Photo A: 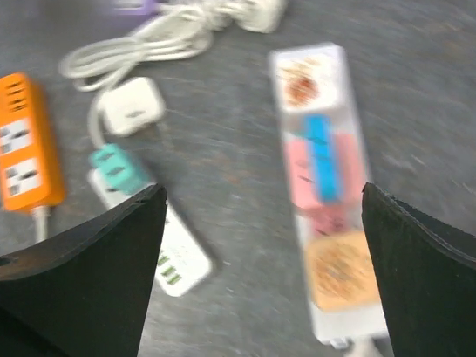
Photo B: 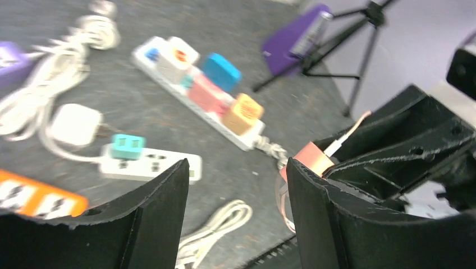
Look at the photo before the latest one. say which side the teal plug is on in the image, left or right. left
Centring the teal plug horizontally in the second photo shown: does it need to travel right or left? right
